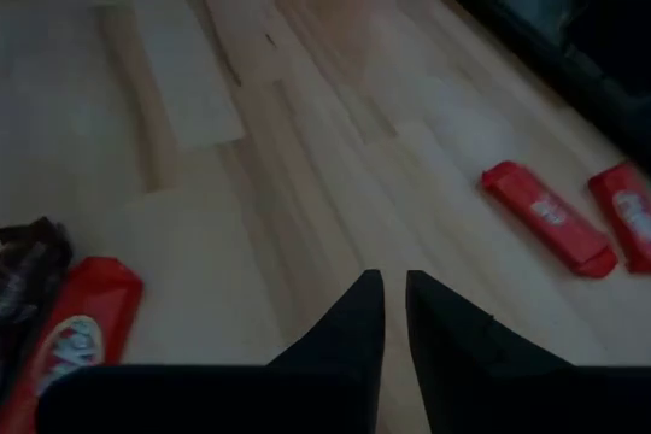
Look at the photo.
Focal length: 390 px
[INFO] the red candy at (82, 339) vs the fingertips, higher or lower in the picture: lower
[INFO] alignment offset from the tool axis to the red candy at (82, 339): left by 12 centimeters, then down by 5 centimeters
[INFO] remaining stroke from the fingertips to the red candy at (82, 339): 3 centimeters
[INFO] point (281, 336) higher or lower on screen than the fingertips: lower
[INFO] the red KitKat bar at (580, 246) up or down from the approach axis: down
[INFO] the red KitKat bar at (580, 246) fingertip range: 16 centimeters
